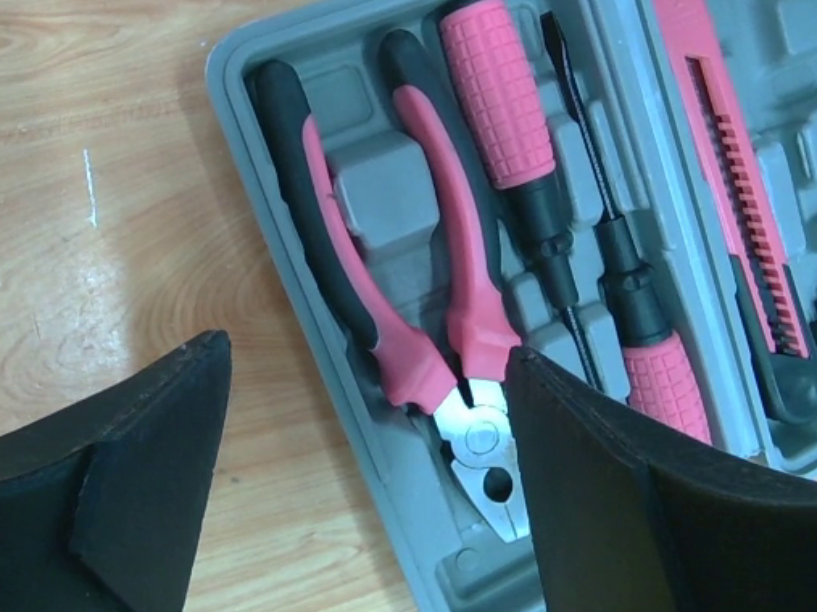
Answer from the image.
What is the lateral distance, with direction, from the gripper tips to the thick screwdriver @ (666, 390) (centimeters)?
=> Right by 9.7 centimeters
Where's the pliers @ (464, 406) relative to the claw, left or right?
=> Right
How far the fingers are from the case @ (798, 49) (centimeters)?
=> 18.9 centimeters
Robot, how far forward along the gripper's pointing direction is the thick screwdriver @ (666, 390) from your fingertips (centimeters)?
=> 2.2 centimeters
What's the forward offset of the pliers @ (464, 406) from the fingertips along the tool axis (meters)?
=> 0.014 meters
